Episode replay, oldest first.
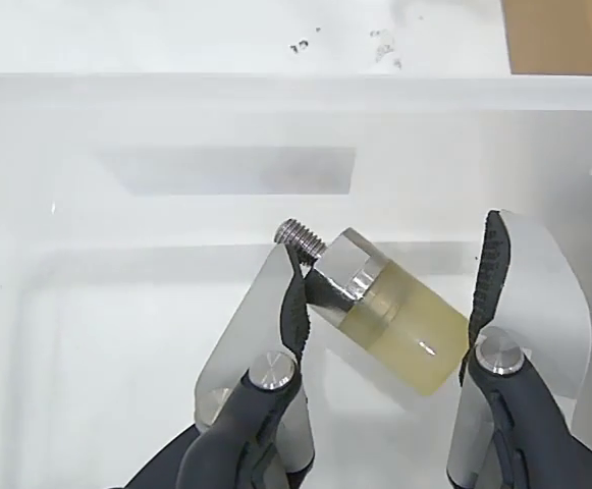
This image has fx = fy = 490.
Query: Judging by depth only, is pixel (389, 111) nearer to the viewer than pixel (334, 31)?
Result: Yep
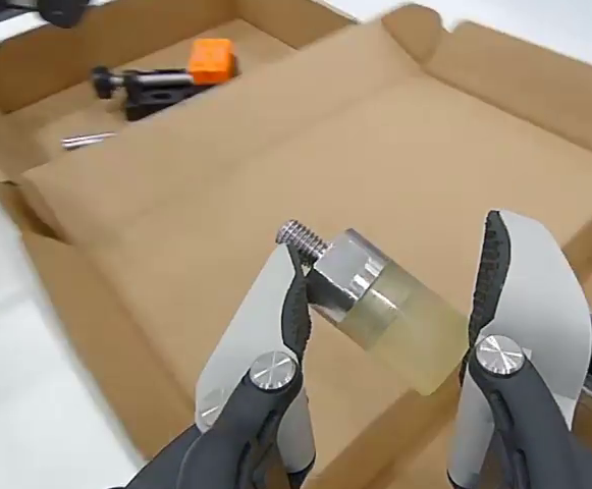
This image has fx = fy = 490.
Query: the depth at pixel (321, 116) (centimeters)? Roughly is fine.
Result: ~39 cm
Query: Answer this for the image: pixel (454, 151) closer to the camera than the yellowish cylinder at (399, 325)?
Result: Nope
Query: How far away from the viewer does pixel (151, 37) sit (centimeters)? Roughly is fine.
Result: ~58 cm
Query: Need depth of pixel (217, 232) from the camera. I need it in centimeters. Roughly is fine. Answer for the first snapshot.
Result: ~18 cm
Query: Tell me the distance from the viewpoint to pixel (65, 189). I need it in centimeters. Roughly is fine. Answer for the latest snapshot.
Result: ~35 cm
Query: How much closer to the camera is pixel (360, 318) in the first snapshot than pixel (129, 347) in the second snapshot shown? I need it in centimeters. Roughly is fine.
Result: 14 cm
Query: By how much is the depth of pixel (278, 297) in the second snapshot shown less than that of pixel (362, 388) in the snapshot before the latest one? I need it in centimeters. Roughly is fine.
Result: 6 cm
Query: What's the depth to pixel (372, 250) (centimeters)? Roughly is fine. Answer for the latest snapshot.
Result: ~13 cm
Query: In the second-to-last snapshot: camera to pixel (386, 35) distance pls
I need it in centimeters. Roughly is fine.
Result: ~20 cm
